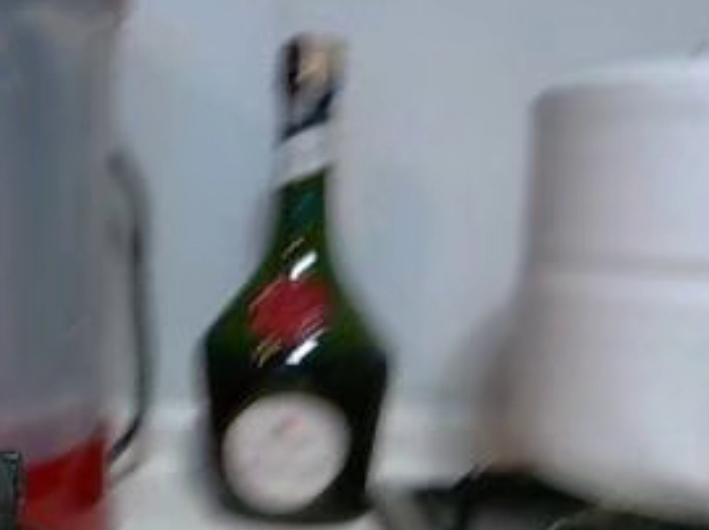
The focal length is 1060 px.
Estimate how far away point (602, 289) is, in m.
0.424
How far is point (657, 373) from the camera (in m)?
0.406
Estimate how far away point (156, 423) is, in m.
0.616
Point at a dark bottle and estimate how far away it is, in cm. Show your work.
Position in the image: (292, 360)
Opposite edges: (295, 38), (295, 520)
Span in the image = 520 - 38 = 482 px
True span ≈ 23.6 cm
Depth = focal length · true span / span in the image = 1060 · 23.6 / 482 = 51.9 cm
